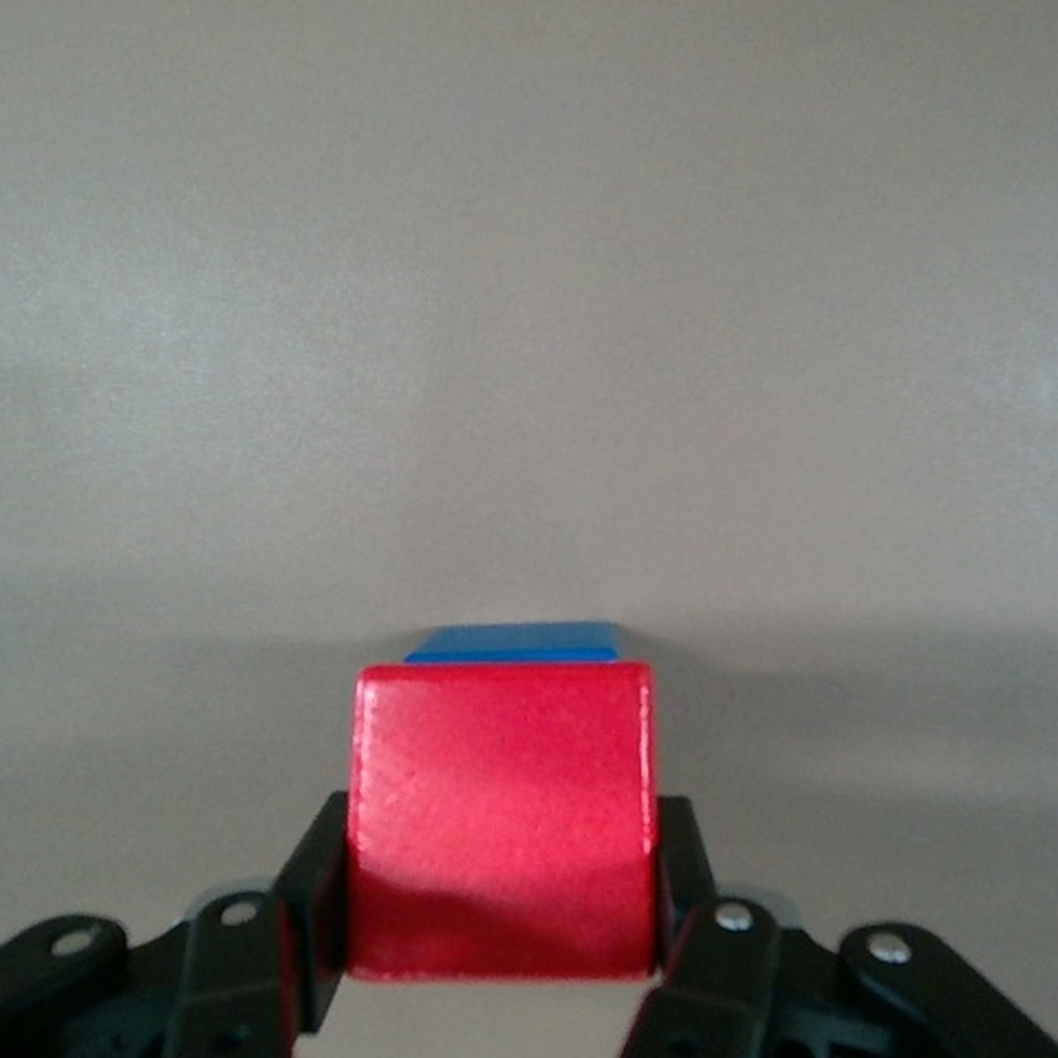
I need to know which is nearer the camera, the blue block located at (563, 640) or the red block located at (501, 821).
Comparing the blue block located at (563, 640) and the red block located at (501, 821), the smaller distance from the camera belongs to the red block.
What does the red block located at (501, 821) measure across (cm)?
Edge to edge, the red block located at (501, 821) spans 4.8 cm.
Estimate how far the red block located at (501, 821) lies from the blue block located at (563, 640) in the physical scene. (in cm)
The Euclidean distance from the blue block located at (563, 640) to the red block located at (501, 821) measures 7.5 cm.
